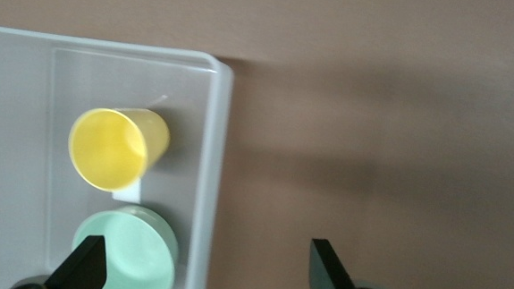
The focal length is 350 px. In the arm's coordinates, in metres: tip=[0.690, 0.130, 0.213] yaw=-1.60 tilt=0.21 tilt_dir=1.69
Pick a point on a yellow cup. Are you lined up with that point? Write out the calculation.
Yellow cup: at (112, 148)
Going straight down, the gripper lands at: (262, 160)
Offset right in the picture ≈ -0.154 m
Offset up in the picture ≈ 0.019 m
Picture right, in the arm's axes = (cos(yaw), sin(yaw)) = (cos(-1.60), sin(-1.60)) = (-0.029, -1.000)
Picture up, in the arm's axes = (-sin(yaw), cos(yaw)) = (1.000, -0.029)
Move = offset right · picture right + offset up · picture up = -0.154 · (-0.029, -1.000) + 0.019 · (1.000, -0.029) = (0.023, 0.153) m
Target = tip + move = (0.690, 0.130) + (0.023, 0.153) = (0.713, 0.283) m
Length of the move = √(0.023² + 0.153²) = 0.155 m
Lined up (within 0.02 m)? 0.155 ≥ 0.02, so no
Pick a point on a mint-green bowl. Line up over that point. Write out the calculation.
Mint-green bowl: at (125, 261)
Going straight down, the gripper lands at: (262, 160)
Offset right in the picture ≈ -0.171 m
Offset up in the picture ≈ -0.133 m
Picture right, in the arm's axes = (cos(yaw), sin(yaw)) = (cos(-1.60), sin(-1.60)) = (-0.029, -1.000)
Picture up, in the arm's axes = (-sin(yaw), cos(yaw)) = (1.000, -0.029)
Move = offset right · picture right + offset up · picture up = -0.171 · (-0.029, -1.000) + (-0.133) · (1.000, -0.029) = (-0.128, 0.175) m
Target = tip + move = (0.690, 0.130) + (-0.128, 0.175) = (0.562, 0.305) m
Length of the move = √((-0.128)² + 0.175²) = 0.217 m
Already lined up (within 0.02 m)? 0.217 ≥ 0.02, so no
